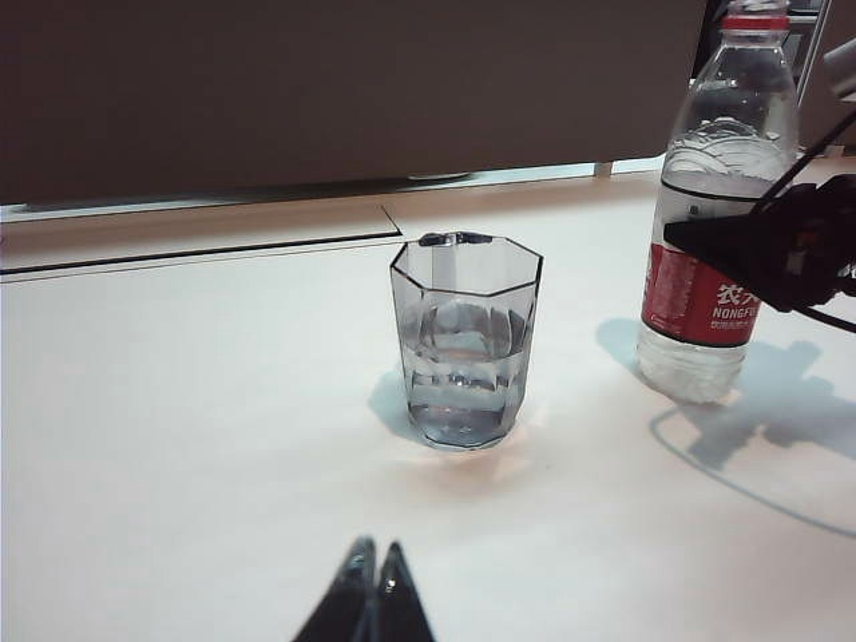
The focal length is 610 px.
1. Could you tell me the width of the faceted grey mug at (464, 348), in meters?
roughly 0.070 meters
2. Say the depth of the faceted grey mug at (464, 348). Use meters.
Estimated at 0.304 meters.
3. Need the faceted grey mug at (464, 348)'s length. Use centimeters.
Around 12.3 centimeters long.
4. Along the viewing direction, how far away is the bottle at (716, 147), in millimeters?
The depth is 317 millimeters.
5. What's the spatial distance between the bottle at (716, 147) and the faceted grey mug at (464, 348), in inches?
Just about 6.6 inches.
